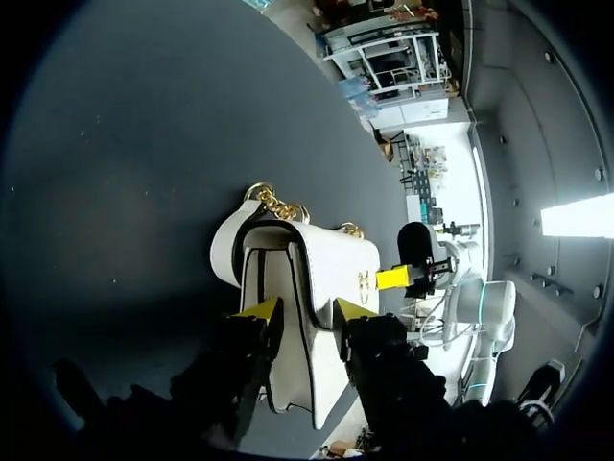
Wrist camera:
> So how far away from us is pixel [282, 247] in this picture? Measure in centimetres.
Around 11.9 cm
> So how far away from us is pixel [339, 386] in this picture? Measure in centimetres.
Around 12.3 cm
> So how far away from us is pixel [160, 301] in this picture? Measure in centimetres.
Around 9.0 cm
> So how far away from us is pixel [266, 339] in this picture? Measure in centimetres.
Around 7.7 cm
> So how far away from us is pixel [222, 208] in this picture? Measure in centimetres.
Around 13.5 cm
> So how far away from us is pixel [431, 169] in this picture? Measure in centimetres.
Around 446.4 cm
